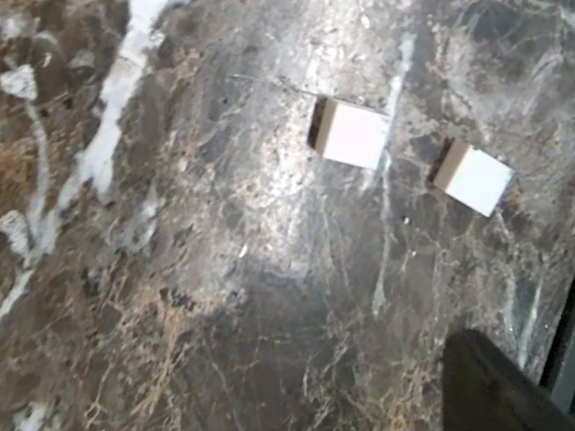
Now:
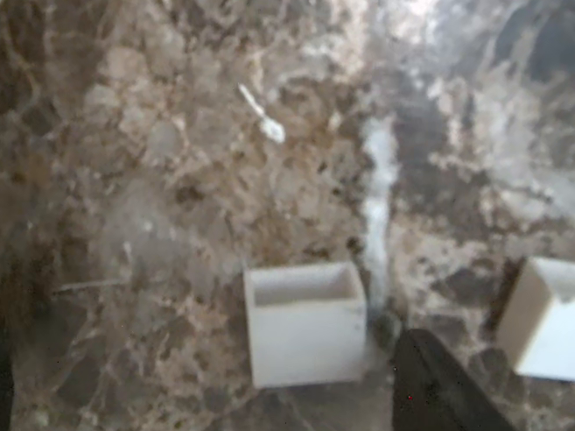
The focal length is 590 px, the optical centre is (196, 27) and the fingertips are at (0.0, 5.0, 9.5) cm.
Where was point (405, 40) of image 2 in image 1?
out of view
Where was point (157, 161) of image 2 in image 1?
[309, 18]
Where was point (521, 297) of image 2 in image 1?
[451, 155]
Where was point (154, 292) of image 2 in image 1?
[279, 95]
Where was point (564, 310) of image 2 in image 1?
[473, 155]
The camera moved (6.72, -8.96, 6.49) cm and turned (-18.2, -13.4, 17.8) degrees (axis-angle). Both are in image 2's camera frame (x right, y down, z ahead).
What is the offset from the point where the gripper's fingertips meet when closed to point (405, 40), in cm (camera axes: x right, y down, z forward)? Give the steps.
In image 1: out of view, so can't triangulate
Estimated depth ~ 8.1 cm
Right of the camera = (x - centre x) * depth / focal length = (405 - 196) * 8.1 / 590 = 2.9 cm
Down from the camera = (y - centre y) * depth / focal length = (40 - 27) * 8.1 / 590 = 0.2 cm
Offset = (right, down, depth) - fingertips = (2.9, 0.2, 8.1) - (0.0, 5.0, 9.5) = (2.9, -4.8, -1.4) cm
Between the fingers? no
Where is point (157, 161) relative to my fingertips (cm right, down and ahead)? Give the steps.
In image 1: (309, 18)
Lens distortion: small
With the camera's turn undone = (309, 18) rotated by (18.2, 13.4, -17.8) degrees = (433, -248)
Shift in y = -248 - 161 = -409 px
Pixels from centre = -248 - 27 = -275 px
Depth = (focal length * move down - pixels from centre * move ahead) / shift = (590 * (-8.96) - (-275) * 6.49) / (-409) = (-5286.4 - (-1784.75)) / (-409) = -3501.65 / (-409) = 8.6 cm
Right of the camera ~ -0.6 cm
Down from the camera ~ 1.8 cm
Offset = (right, down, depth) - fingertips = (-0.6, 1.8, 8.6) - (0.0, 5.0, 9.5) = (-0.6, -3.2, -0.9) cm
Between the fingers? no
